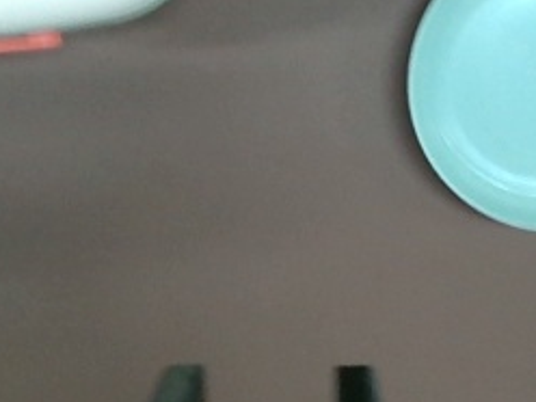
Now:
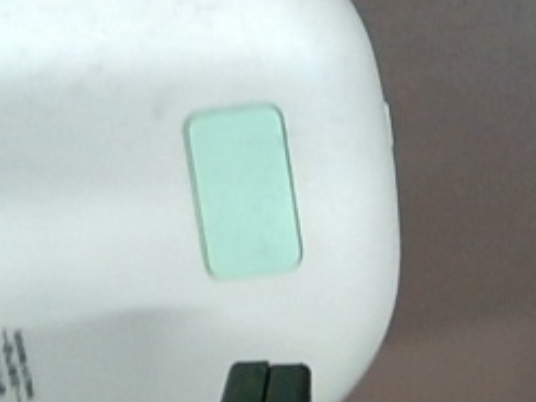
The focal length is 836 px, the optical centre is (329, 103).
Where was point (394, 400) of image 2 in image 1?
[247, 85]
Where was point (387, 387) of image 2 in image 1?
[242, 75]
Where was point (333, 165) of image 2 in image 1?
out of view
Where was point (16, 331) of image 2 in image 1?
out of view
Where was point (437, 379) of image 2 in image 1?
[279, 69]
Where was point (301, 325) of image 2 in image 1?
out of view
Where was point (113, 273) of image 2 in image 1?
out of view
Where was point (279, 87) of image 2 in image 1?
out of view
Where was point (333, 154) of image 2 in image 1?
out of view
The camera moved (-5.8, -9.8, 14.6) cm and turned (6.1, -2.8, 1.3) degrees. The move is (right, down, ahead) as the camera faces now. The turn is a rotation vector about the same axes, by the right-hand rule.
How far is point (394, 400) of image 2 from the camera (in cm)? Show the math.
Same point in image 1: (247, 85)
Lens distortion: small
Corrected for the turn = (247, 85) rotated by (-6.1, 2.8, -1.3) degrees = (289, 175)
Disparity in y = 175 - 400 = -225 px
Pixels from centre = 175 - 103 = 72 px
Depth = (focal length * move down - pixels from centre * move ahead) / disparity = (836 * (-9.8) - 72 * 14.6) / (-225) = (-8192.8 - 1051.2) / (-225) = -9244 / (-225) = 41.1 cm
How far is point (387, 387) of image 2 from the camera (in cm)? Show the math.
Same point in image 1: (242, 75)
Lens distortion: small
Corrected for the turn = (242, 75) rotated by (-6.1, 2.8, -1.3) degrees = (283, 166)
Disparity in y = 166 - 387 = -221 px
Pixels from centre = 166 - 103 = 63 px
Depth = (focal length * move down - pixels from centre * move ahead) / disparity = (836 * (-9.8) - 63 * 14.6) / (-221) = (-8192.8 - 919.8) / (-221) = -9112.6 / (-221) = 41.2 cm
